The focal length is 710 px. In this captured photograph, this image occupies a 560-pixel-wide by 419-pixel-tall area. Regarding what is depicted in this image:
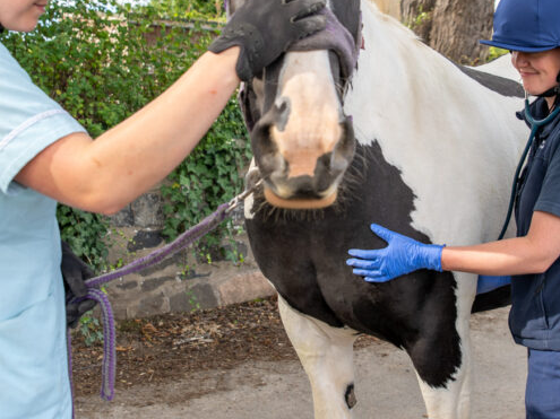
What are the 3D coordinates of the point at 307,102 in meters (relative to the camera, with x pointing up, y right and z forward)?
(0.23, 0.06, 1.47)

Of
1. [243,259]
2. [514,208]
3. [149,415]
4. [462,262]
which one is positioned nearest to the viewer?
[462,262]

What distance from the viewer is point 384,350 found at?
4655 mm

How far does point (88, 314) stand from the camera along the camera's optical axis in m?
4.72

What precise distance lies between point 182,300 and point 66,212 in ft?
3.85

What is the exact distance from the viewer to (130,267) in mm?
1916

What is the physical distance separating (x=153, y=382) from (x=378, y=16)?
2.68 meters

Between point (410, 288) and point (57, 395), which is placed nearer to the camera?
point (57, 395)

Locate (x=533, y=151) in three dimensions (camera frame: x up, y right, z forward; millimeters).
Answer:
(172, 750, 2085)

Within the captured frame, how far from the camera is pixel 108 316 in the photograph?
5.40 ft

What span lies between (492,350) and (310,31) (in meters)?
3.74

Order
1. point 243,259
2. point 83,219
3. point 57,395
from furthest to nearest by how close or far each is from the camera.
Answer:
1. point 243,259
2. point 83,219
3. point 57,395

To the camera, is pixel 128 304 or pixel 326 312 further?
pixel 128 304

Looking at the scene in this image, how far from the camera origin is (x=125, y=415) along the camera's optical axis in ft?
12.5

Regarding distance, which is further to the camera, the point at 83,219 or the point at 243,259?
the point at 243,259

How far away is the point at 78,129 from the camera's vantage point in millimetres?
1138

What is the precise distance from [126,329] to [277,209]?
9.93ft

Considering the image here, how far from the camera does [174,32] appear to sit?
5.02 m

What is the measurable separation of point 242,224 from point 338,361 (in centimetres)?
297

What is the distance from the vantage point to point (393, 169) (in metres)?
2.15

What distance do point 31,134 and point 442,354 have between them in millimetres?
1517

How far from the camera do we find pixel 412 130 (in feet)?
7.34

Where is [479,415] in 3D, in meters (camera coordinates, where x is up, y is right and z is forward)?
(-1.08, 1.05, 3.79)
